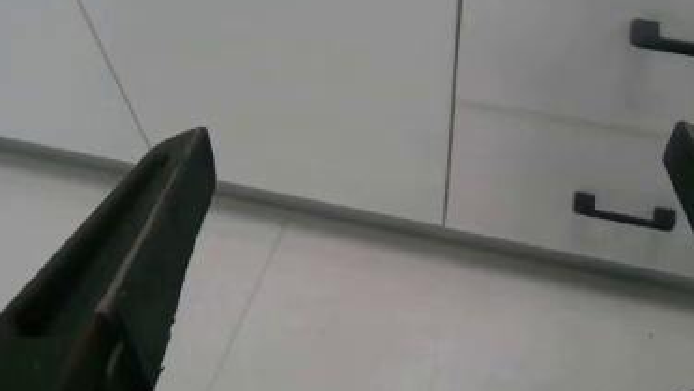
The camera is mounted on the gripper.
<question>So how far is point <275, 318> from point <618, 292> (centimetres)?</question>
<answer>45.7 centimeters</answer>
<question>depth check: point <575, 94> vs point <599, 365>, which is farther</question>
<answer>point <599, 365></answer>
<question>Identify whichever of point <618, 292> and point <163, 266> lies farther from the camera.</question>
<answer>point <618, 292></answer>
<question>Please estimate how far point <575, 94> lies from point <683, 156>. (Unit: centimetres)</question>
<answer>44.9 centimeters</answer>
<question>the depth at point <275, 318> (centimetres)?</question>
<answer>81.1 centimeters</answer>
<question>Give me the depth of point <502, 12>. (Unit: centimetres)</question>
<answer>49.8 centimeters</answer>
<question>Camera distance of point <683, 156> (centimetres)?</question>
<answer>12.0 centimeters</answer>
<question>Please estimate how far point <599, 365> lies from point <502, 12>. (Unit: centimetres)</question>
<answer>47.8 centimeters</answer>
